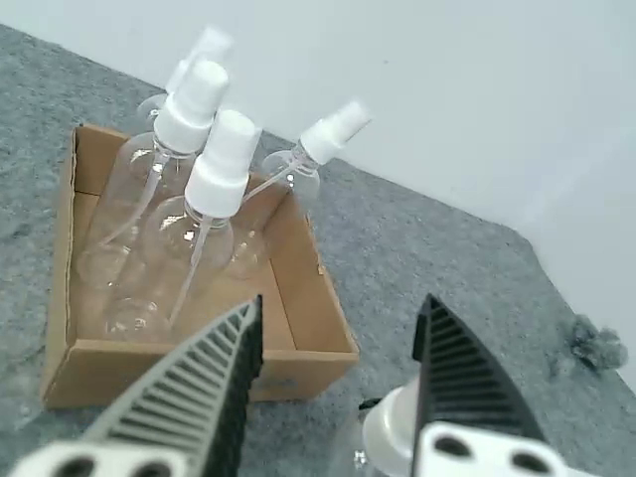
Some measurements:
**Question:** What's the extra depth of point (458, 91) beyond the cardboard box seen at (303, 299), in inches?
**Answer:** From the viewpoint, point (458, 91) is farther than the cardboard box seen at (303, 299) by approximately 10.6 inches.

